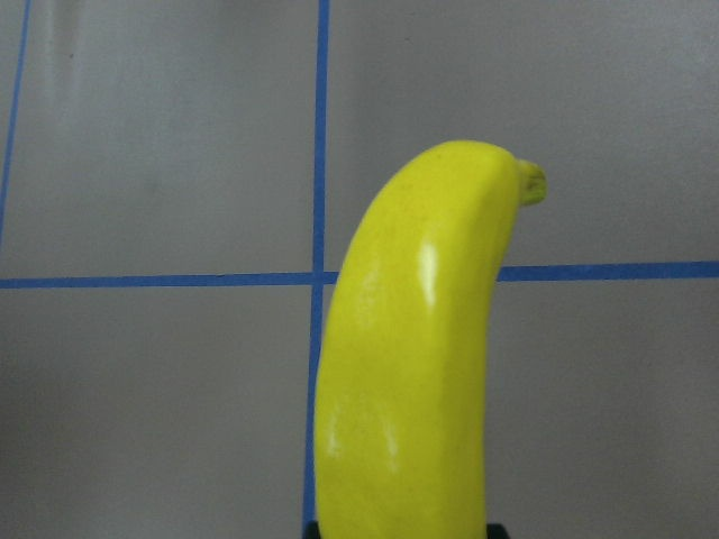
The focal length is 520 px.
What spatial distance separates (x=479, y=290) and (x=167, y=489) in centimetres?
41.2

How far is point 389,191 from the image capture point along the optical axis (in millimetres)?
133

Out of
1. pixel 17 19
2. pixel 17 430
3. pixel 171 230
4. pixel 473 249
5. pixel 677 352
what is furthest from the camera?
pixel 17 19

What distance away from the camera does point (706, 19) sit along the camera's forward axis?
32.4cm

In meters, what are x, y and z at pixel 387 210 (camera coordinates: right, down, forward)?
(0.007, -0.014, 0.127)

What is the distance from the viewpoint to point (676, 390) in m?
0.303

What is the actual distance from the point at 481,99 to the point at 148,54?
1.124 ft

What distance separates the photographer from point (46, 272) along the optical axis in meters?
0.531

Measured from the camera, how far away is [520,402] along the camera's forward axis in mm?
336

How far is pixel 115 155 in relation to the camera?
515 millimetres

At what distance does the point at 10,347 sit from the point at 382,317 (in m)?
0.568

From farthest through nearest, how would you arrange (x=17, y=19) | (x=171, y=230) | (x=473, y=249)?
(x=17, y=19) → (x=171, y=230) → (x=473, y=249)

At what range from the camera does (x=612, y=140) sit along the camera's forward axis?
1.101ft

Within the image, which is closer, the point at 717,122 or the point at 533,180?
the point at 533,180

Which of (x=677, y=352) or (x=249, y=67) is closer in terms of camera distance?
(x=677, y=352)

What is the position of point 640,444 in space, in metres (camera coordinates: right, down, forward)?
(0.167, 0.105, 0.306)

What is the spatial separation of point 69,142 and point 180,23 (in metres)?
0.174

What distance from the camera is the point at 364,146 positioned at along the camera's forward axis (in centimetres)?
40.7

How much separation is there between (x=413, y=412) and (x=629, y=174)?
29.0cm

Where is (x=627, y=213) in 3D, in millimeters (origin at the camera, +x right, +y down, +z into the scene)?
(169, -34, 326)

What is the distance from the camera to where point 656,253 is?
1.040ft

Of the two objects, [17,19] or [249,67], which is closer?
[249,67]

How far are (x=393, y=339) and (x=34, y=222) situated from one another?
0.569m
